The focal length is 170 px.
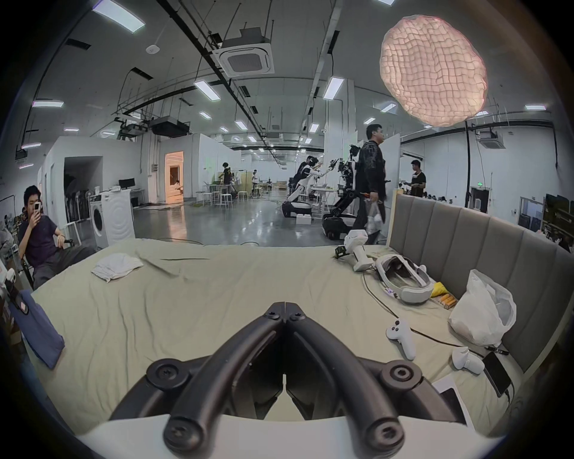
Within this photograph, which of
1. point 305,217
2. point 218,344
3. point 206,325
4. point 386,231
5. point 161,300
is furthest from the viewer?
point 305,217

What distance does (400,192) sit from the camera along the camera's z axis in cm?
90.6

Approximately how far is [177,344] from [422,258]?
1026 millimetres

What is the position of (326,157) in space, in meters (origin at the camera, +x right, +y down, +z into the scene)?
(1.340, -2.485, 5.440)

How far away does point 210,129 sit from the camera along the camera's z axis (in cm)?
616.1

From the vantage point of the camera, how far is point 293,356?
74 millimetres

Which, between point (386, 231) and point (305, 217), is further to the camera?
point (305, 217)

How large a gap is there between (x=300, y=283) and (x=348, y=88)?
691.0cm

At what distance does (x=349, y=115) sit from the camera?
4.857 meters

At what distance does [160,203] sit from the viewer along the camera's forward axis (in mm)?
5689

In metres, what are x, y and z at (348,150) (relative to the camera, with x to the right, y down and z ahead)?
(1.448, -1.862, 3.557)

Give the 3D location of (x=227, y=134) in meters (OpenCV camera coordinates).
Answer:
(-2.600, -4.166, 6.422)

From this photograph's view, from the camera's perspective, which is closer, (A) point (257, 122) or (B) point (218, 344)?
(B) point (218, 344)

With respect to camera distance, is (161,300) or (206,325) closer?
(206,325)

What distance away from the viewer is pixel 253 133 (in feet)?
21.378

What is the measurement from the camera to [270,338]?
73 mm

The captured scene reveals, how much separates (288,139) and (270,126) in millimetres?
1073

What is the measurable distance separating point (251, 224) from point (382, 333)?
3.168 meters

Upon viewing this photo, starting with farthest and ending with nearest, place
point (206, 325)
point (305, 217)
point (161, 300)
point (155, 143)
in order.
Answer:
point (155, 143) > point (305, 217) > point (161, 300) > point (206, 325)

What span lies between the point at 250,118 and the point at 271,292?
7.318 meters

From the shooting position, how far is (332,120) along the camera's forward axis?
503.2 centimetres

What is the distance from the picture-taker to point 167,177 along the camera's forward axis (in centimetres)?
595.1

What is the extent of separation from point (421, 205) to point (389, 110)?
7.279 meters
